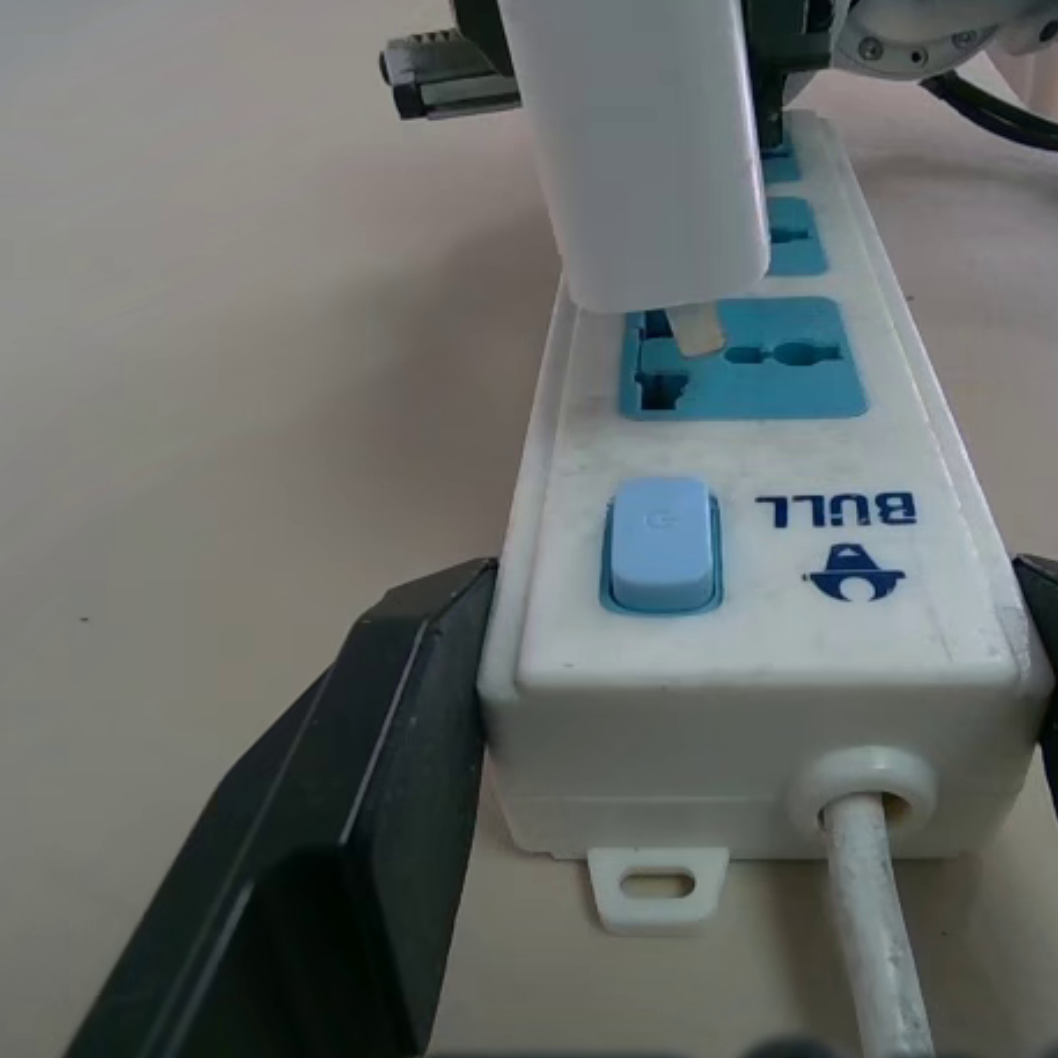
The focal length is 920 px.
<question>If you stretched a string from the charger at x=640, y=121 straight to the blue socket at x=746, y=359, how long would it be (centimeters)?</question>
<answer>approx 5 cm</answer>
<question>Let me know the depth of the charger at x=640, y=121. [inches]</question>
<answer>Estimated at 3 in.</answer>
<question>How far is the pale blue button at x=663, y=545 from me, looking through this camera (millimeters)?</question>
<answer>That's 98 mm.</answer>
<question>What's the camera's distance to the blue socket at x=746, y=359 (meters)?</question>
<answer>Its depth is about 0.14 m.</answer>
